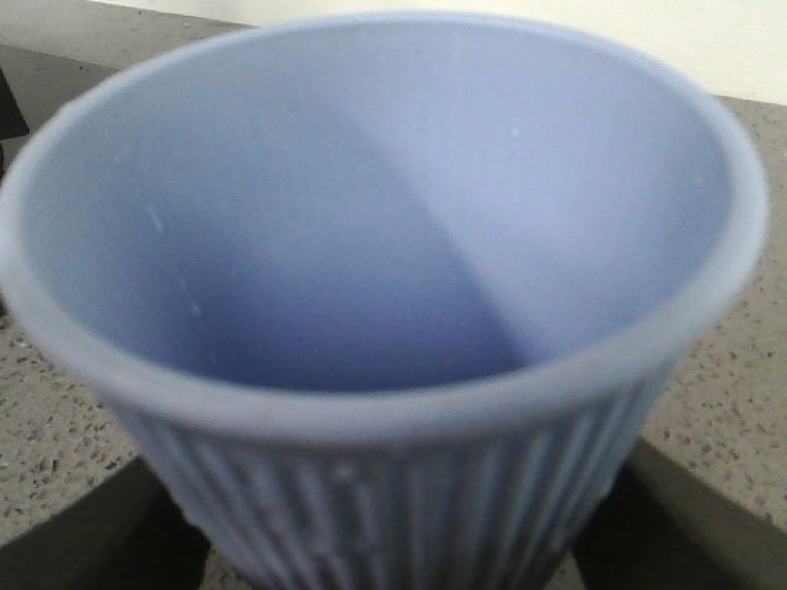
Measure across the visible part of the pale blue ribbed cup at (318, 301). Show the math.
Actual size ≈ 6.0 cm
Opposite edges: (9, 301), (728, 301)
Size in pixels = 728 - 9 = 719 px
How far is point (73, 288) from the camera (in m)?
0.067
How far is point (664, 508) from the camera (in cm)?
9.5
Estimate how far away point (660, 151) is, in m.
0.075
